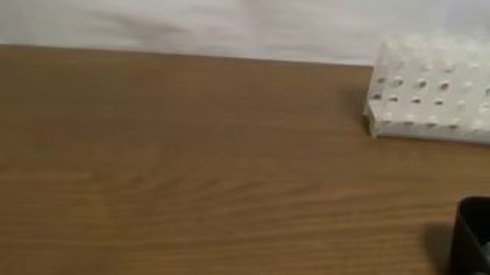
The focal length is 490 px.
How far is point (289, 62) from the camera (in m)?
0.625
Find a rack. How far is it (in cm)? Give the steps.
Location: (477, 94)
Opposite edges: (470, 141), (479, 40)
Size in the image = √((479 - 470)² + (141 - 40)²) = 101 px
True size ≈ 9.8 cm
Distance from the camera = focal length · true size / size in the image = 490 · 9.8 / 101 = 47.5 cm
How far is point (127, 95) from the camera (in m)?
0.525
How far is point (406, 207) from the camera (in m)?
0.393
